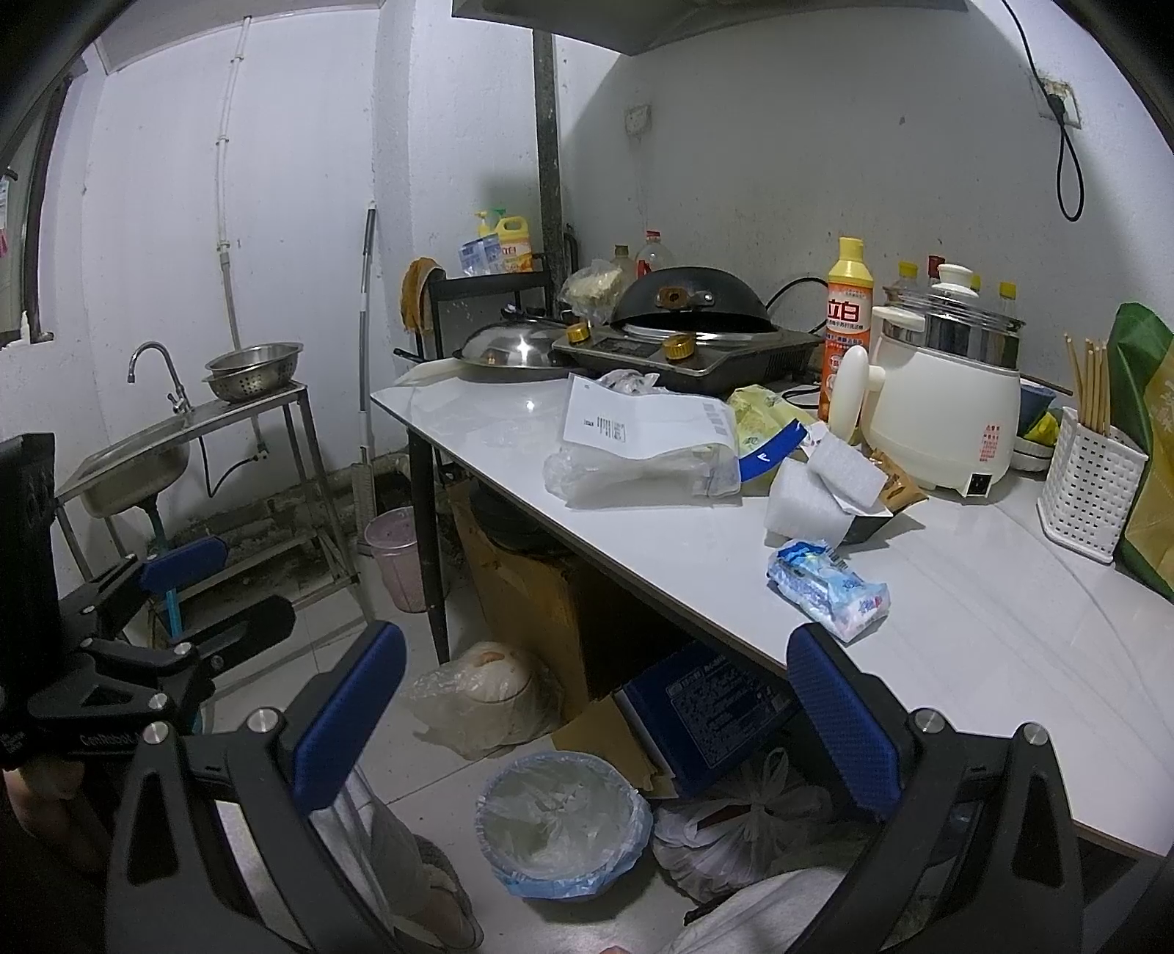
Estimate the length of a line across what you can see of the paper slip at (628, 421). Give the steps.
Physical size ≈ 13.7 cm
Endpoints: (567, 411), (734, 439)
Apparent size = √((734 − 567)² + (439 − 411)²) = 169 px
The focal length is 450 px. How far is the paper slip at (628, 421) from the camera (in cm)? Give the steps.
Depth = focal length × physical size / apparent size = 450 × 13.7 / 169 = 36.5 cm
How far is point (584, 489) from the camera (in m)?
0.37
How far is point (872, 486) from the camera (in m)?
0.27
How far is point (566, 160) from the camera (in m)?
1.11
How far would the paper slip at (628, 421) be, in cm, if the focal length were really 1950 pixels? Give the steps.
Depth = focal length × physical size / apparent size = 1950 × 13.7 / 169 = 158.1 cm
